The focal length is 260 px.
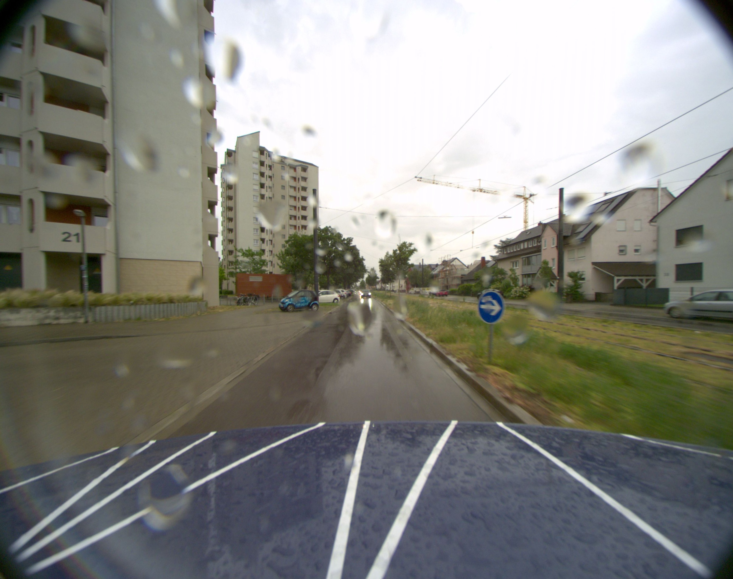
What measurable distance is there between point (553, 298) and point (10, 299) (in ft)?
134

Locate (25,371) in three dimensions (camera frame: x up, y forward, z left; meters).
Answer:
(-1.59, 5.19, 6.90)

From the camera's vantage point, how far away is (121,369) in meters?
5.42

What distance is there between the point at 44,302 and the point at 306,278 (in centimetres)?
3241

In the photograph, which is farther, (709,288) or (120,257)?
(709,288)

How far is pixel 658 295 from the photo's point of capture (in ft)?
65.3

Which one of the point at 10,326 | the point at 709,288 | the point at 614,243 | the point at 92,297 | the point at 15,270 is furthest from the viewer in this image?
the point at 614,243

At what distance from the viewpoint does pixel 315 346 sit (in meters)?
7.64

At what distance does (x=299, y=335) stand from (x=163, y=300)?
27.5 ft

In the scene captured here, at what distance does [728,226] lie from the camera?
17.8m

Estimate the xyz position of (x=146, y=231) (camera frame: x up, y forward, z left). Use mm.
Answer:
(3450, 14683, 12655)

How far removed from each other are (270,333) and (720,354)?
43.3ft

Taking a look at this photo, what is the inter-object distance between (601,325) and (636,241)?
25.8 m

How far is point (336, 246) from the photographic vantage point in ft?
121

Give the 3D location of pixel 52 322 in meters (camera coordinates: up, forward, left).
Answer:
(-1.20, 10.31, 12.64)

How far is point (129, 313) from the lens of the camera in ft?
38.1

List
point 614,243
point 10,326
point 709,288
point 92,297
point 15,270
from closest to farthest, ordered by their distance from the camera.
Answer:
point 10,326
point 92,297
point 15,270
point 709,288
point 614,243

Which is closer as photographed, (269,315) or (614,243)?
(269,315)

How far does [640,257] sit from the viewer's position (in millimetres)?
28034

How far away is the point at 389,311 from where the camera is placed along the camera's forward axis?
60.7ft

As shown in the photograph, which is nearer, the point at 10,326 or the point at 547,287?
the point at 10,326

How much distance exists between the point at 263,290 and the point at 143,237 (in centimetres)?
2305

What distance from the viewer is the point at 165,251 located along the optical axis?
49.7 ft
